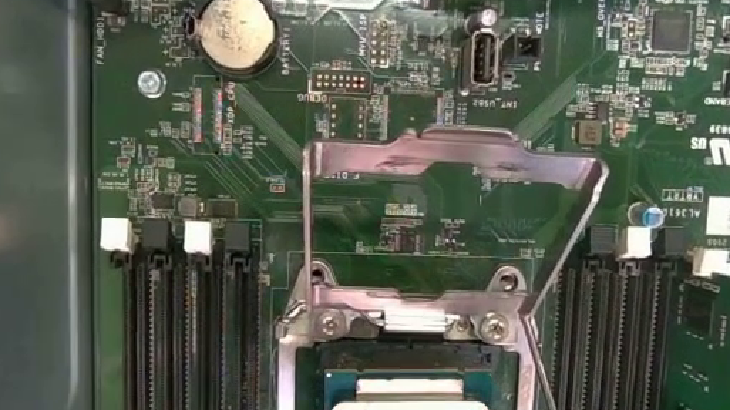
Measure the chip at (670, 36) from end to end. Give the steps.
Physical size ≈ 1.2 cm
Endpoints: (670, 10), (670, 51)
Size in the image = 51 - 10 = 41 px
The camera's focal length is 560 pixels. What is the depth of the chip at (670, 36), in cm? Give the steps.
Depth = focal length · physical size / size in the image = 560 · 1.2 / 41 = 16.4 cm
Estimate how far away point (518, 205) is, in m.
0.17
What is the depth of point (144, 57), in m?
0.15
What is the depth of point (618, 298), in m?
0.17
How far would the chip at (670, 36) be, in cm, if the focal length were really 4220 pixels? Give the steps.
Depth = focal length · physical size / size in the image = 4220 · 1.2 / 41 = 123.5 cm
